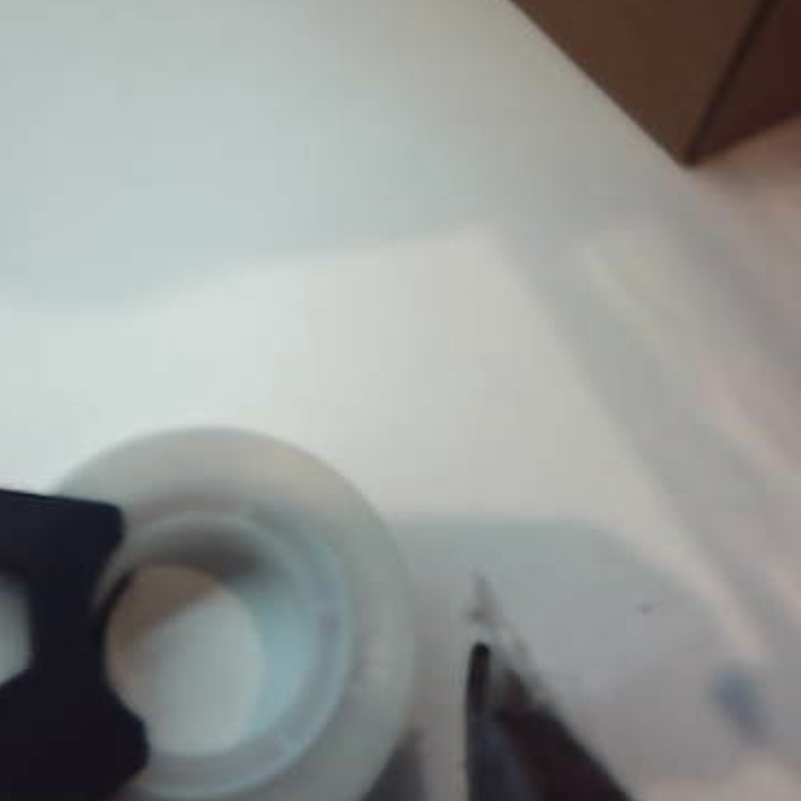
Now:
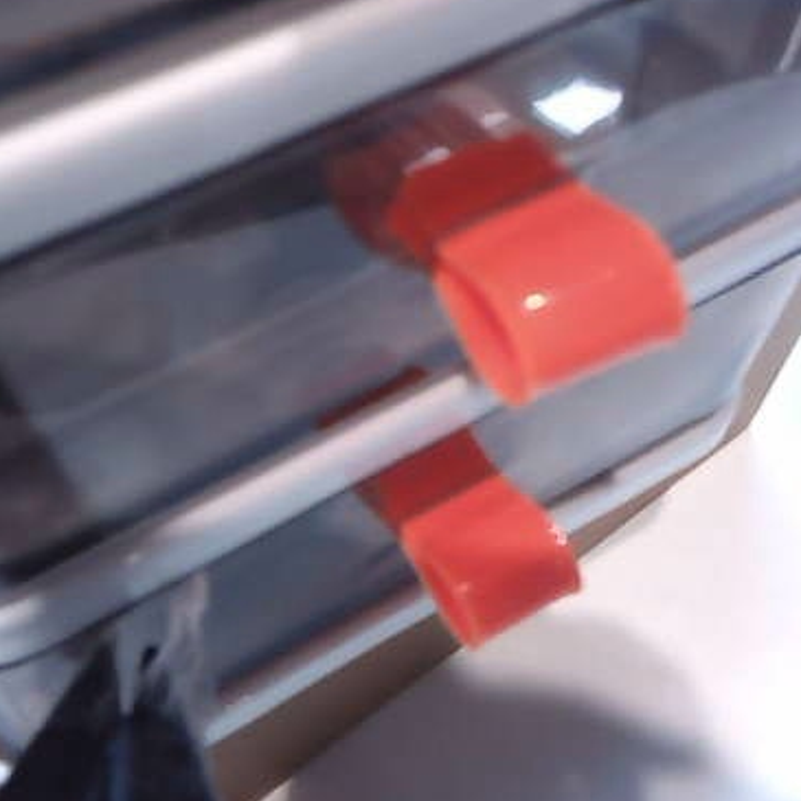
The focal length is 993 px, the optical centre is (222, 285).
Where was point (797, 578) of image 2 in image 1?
out of view
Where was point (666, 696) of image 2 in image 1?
out of view
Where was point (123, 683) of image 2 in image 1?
on the gripper
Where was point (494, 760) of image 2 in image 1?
out of view
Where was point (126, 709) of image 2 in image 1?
on the gripper
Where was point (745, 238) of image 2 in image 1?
out of view
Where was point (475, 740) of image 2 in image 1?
out of view
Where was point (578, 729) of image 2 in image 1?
out of view
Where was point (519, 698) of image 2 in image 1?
out of view
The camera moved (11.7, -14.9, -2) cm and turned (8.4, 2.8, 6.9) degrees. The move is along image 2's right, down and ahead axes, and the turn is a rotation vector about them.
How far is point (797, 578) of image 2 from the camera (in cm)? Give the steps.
In image 1: out of view, so can't triangulate
Depth by eye ≈ 23.4 cm
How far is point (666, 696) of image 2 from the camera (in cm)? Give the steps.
In image 1: out of view, so can't triangulate
Depth by eye ≈ 21.9 cm
